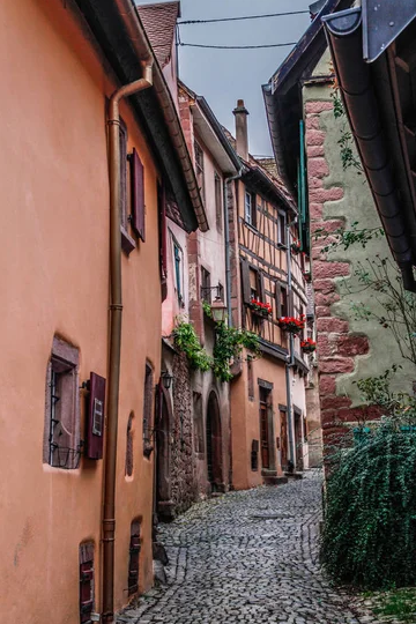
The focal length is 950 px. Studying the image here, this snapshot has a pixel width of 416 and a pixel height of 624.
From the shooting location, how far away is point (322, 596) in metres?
7.69

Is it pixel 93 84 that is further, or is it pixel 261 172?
pixel 261 172

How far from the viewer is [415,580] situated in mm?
7432

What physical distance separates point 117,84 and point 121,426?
9.13ft

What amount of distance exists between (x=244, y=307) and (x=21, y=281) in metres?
16.5

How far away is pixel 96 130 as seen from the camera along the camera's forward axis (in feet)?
22.9

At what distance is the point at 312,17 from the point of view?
1178 cm

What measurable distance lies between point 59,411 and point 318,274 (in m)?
4.54

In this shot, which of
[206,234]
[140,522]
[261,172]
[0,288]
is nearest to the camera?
[0,288]

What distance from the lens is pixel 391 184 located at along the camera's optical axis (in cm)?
465

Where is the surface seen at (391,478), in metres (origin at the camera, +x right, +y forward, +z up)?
(1.52, 7.87, -1.39)

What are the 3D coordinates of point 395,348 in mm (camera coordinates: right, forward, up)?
(1892, 9544, -367)

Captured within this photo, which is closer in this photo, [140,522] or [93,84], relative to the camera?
[93,84]

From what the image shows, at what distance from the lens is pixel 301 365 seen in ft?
89.0

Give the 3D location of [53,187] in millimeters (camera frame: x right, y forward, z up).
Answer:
(-934, 5733, 752)

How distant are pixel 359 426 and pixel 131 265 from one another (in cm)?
279

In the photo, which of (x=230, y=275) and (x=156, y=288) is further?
(x=230, y=275)

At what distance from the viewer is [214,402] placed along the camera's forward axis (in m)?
19.2

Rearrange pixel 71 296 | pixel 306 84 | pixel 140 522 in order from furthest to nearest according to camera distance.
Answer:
1. pixel 306 84
2. pixel 140 522
3. pixel 71 296

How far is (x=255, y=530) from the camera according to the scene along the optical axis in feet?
40.1

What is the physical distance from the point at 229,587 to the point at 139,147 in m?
4.10

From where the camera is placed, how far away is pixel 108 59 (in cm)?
738

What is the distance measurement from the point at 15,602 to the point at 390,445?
13.8 feet
